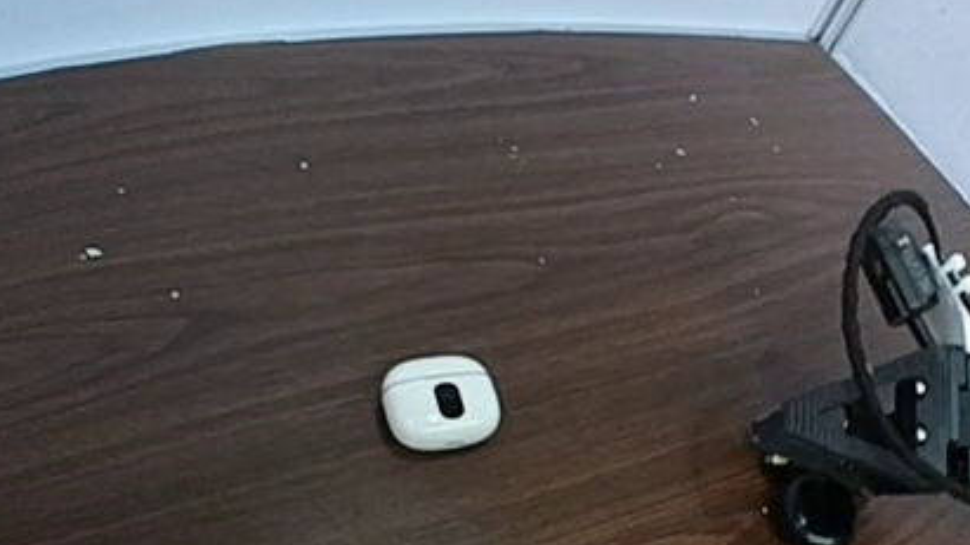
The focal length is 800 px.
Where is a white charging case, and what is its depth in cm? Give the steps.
Pixel: (440, 402)
Opposite edges: (385, 414), (496, 392)
Size in pixels = √((496 - 385)² + (414 - 392)²) = 113 px
Physical size ≈ 5.3 cm
Distance from the camera = focal length × physical size / size in pixels = 800 × 5.3 / 113 = 37.5 cm
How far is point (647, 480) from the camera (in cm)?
39.6
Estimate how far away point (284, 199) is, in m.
0.434
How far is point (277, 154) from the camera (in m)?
0.455
